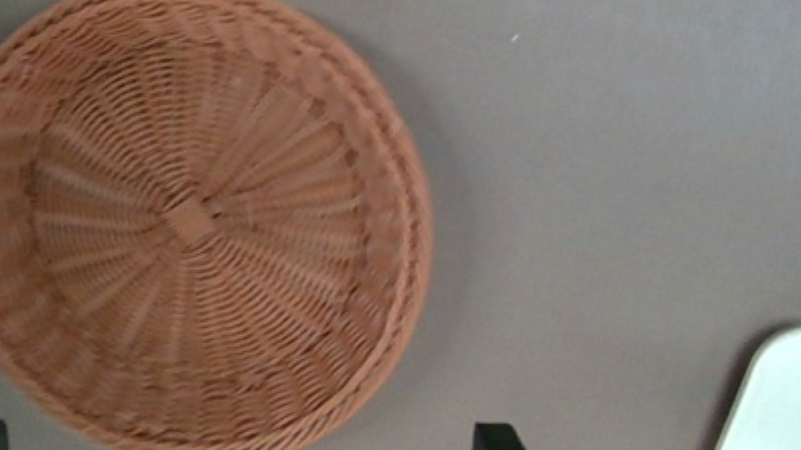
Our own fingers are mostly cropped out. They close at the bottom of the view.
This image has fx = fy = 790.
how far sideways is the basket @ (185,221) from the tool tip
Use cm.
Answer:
left: 6 centimetres
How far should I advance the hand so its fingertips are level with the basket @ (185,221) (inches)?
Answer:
13 inches
